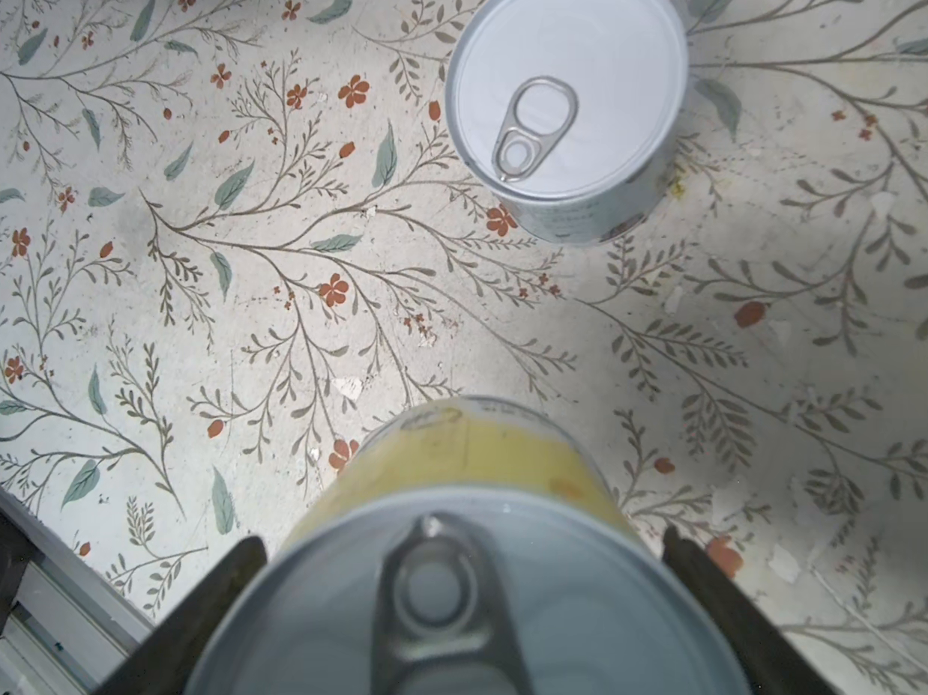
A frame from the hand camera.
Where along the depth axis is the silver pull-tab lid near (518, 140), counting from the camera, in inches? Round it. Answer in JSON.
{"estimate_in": 6}

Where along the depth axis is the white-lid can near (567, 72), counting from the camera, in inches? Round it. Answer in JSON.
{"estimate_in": 6}

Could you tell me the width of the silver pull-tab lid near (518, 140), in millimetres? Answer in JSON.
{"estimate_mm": 18}

